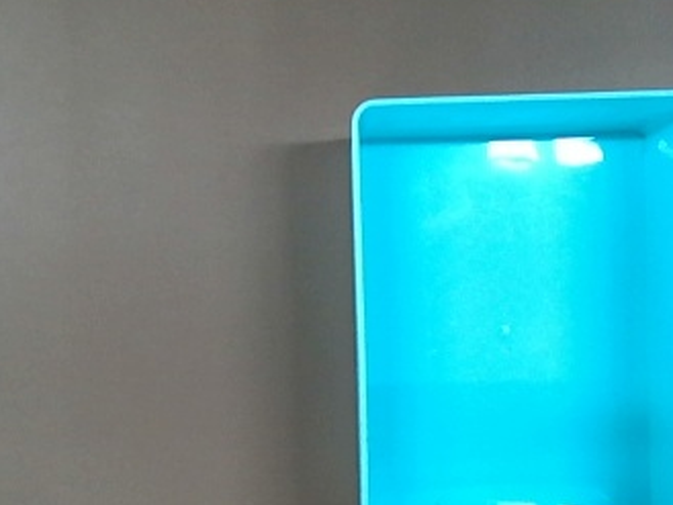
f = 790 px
The segment joining the blue bin at (x=541, y=117) and the point at (x=297, y=176) has a length of 17.6 cm.
Relative to the camera, the point at (x=297, y=176) sits at a depth of 59.5 cm.
From the point at (x=404, y=56) to the point at (x=520, y=289) it is 19.5 cm.
Along the camera's viewing axis, the blue bin at (x=541, y=117) is 55.0 cm out.
